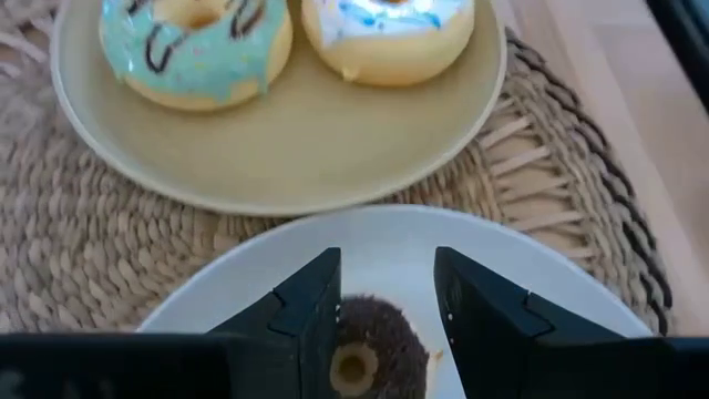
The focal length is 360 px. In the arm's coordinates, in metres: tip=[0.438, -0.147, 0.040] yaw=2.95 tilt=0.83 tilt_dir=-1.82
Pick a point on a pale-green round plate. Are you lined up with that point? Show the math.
Pale-green round plate: at (288, 155)
Spot straight below the gripper: (382, 285)
Offset right in the image ~ -0.039 m
Offset up in the image ~ 0.059 m
Image right, in the arm's axes = (cos(yaw), sin(yaw)) = (cos(2.95), sin(2.95)) = (-0.982, 0.190)
Image up, in the arm's axes = (-sin(yaw), cos(yaw)) = (-0.190, -0.982)
Move = offset right * image right + offset up * image up = -0.039 * (-0.982, 0.190) + 0.059 * (-0.190, -0.982) = (0.027, -0.065) m
Target = tip + move = (0.438, -0.147) + (0.027, -0.065) = (0.465, -0.212) m
Distance to move = sqrt(0.027**2 + (-0.065)**2) = 0.070 m
Lined up (within 0.02 m)? 0.070 >= 0.02, so no
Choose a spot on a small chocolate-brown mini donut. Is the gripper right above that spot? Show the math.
Small chocolate-brown mini donut: at (371, 353)
Spot straight below the gripper: (382, 285)
Offset right in the image ~ -0.006 m
Offset up in the image ~ -0.024 m
Image right, in the arm's axes = (cos(yaw), sin(yaw)) = (cos(2.95), sin(2.95)) = (-0.982, 0.190)
Image up, in the arm's axes = (-sin(yaw), cos(yaw)) = (-0.190, -0.982)
Move = offset right * image right + offset up * image up = -0.006 * (-0.982, 0.190) + (-0.024) * (-0.190, -0.982) = (0.010, 0.022) m
Target = tip + move = (0.438, -0.147) + (0.010, 0.022) = (0.448, -0.125) m
Distance to move = sqrt(0.010**2 + 0.022**2) = 0.024 m
Lined up (within 0.02 m)? 0.024 >= 0.02, so no
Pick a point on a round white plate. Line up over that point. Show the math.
Round white plate: at (532, 277)
Spot straight below the gripper: (382, 285)
Offset right in the image ~ 0.053 m
Offset up in the image ~ 0.002 m
Image right, in the arm's axes = (cos(yaw), sin(yaw)) = (cos(2.95), sin(2.95)) = (-0.982, 0.190)
Image up, in the arm's axes = (-sin(yaw), cos(yaw)) = (-0.190, -0.982)
Move = offset right * image right + offset up * image up = 0.053 * (-0.982, 0.190) + 0.002 * (-0.190, -0.982) = (-0.052, 0.008) m
Target = tip + move = (0.438, -0.147) + (-0.052, 0.008) = (0.386, -0.139) m
Distance to move = sqrt((-0.052)**2 + 0.008**2) = 0.053 m
Already lined up (within 0.02 m)? 0.053 >= 0.02, so no
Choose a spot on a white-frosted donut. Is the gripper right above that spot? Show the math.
White-frosted donut: at (388, 33)
Spot straight below the gripper: (382, 285)
Offset right in the image ~ 0.002 m
Offset up in the image ~ 0.099 m
Image right, in the arm's axes = (cos(yaw), sin(yaw)) = (cos(2.95), sin(2.95)) = (-0.982, 0.190)
Image up, in the arm's axes = (-sin(yaw), cos(yaw)) = (-0.190, -0.982)
Move = offset right * image right + offset up * image up = 0.002 * (-0.982, 0.190) + 0.099 * (-0.190, -0.982) = (-0.021, -0.097) m
Target = tip + move = (0.438, -0.147) + (-0.021, -0.097) = (0.417, -0.244) m
Distance to move = sqrt((-0.021)**2 + (-0.097)**2) = 0.099 m
Lined up (within 0.02 m)? 0.099 >= 0.02, so no
